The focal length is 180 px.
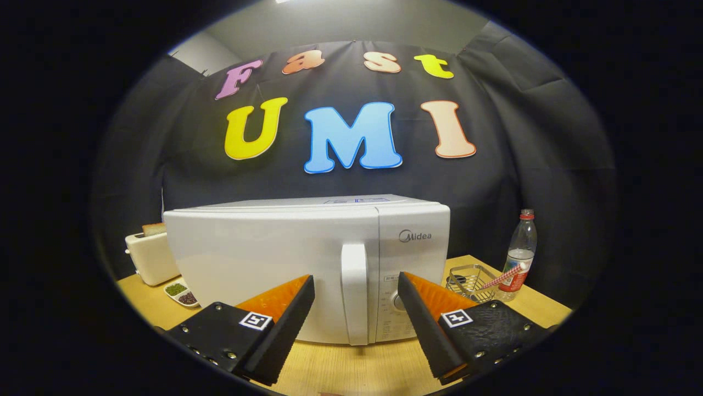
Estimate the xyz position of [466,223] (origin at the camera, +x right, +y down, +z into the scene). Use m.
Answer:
(0.361, 0.068, 0.513)

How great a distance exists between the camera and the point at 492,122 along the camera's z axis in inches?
19.73

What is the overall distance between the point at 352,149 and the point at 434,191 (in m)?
0.311

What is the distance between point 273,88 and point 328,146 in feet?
1.593

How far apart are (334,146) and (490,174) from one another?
1.839 feet

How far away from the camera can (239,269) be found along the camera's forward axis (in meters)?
0.157

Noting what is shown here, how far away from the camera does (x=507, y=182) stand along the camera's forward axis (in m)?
0.475

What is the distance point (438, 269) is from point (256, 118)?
32.50 inches

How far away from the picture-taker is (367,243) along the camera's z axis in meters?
0.153

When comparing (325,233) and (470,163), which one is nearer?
(325,233)

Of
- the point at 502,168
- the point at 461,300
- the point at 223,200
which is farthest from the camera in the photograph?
the point at 223,200

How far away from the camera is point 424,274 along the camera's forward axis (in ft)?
0.519

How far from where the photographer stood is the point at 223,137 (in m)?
0.575

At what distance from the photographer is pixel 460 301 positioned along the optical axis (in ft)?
0.282

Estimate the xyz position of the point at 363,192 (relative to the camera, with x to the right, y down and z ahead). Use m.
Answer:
(0.020, -0.045, 0.575)

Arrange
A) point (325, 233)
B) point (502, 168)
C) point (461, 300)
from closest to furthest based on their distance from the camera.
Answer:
point (461, 300) < point (325, 233) < point (502, 168)

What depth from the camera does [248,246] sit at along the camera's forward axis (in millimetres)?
154

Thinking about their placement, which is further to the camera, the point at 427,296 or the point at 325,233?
the point at 325,233

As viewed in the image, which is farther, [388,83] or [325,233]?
[388,83]

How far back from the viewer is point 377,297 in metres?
0.160

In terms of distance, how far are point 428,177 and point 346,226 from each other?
477 mm

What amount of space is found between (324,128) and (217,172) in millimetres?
495

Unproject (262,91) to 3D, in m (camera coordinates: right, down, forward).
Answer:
(-0.446, -0.616, 0.591)
